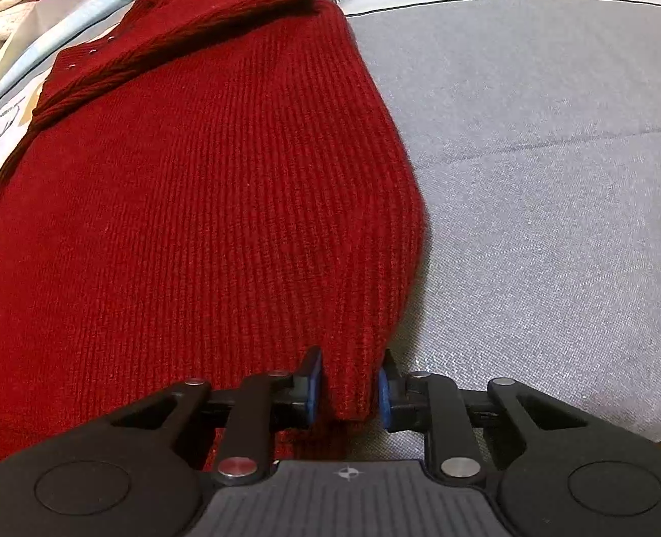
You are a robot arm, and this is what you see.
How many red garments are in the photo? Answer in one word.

One

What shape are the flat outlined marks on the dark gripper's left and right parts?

Round, slightly oval

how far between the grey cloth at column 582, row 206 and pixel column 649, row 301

6.5 centimetres.

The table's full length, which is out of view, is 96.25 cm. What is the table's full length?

The table's full length is 96.25 cm.

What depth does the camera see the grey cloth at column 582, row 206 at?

17.4 centimetres.

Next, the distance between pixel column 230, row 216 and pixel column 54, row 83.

44.2 centimetres.

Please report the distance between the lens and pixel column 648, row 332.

13.7 centimetres.

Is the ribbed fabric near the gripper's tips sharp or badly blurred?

Fairly sharp

